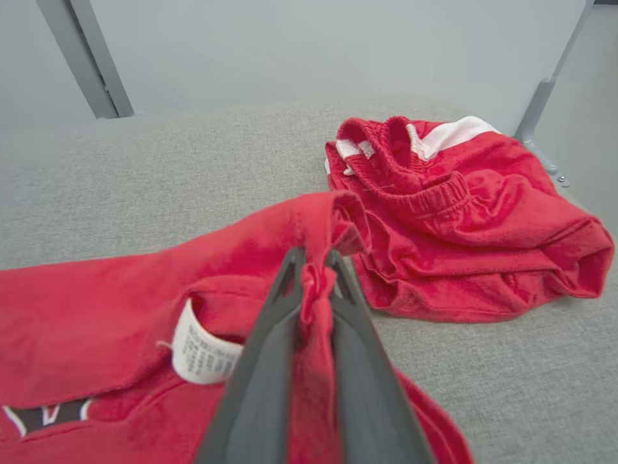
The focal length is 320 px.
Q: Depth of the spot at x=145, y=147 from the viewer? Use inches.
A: 11.8
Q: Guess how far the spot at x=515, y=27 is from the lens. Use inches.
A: 26.5
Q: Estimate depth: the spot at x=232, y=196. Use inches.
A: 9.7
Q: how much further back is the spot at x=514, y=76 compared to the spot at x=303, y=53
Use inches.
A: 5.2
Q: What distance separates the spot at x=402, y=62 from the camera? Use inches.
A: 26.7
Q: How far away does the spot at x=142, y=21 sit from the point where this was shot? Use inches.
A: 20.9
